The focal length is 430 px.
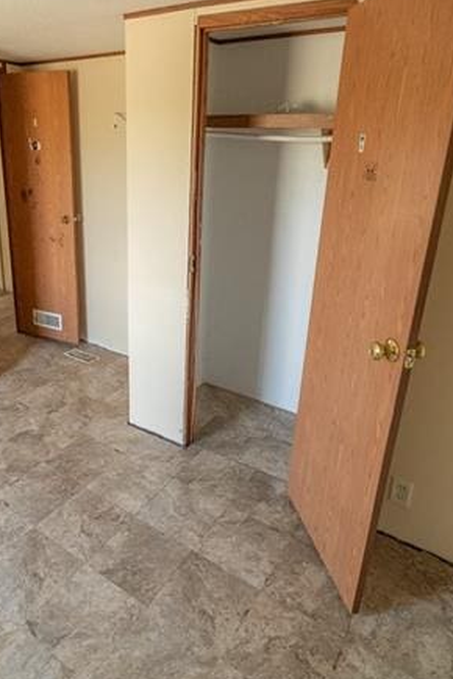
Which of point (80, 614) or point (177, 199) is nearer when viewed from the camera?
point (80, 614)

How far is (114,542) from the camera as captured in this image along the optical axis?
6.14 ft

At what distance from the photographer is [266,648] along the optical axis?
1.59m

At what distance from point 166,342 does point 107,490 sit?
79cm

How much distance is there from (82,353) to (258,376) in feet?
4.75

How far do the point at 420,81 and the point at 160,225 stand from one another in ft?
4.06

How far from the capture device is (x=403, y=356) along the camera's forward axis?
53.0 inches

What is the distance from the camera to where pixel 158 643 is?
154 centimetres

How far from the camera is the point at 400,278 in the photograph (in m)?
1.34

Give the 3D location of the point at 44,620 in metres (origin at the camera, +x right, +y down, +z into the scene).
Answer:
(-0.65, 0.97, 1.55)

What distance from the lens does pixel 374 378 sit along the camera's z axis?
1498 millimetres

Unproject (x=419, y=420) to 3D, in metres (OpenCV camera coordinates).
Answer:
(0.73, 0.30, 1.87)

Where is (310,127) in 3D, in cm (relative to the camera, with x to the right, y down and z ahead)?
(36, -96, 192)

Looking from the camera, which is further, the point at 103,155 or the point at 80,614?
the point at 103,155

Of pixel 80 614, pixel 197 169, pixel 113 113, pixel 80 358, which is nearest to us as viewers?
pixel 80 614

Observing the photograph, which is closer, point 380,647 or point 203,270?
point 380,647

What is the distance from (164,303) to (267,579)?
50.5 inches

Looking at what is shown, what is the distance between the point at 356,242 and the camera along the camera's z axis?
1564 millimetres

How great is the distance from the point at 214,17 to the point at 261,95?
70 centimetres

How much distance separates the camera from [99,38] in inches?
89.1

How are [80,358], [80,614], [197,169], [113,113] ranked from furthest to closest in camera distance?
1. [80,358]
2. [113,113]
3. [197,169]
4. [80,614]

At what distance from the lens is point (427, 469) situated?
6.31 feet

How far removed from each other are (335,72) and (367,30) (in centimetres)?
80
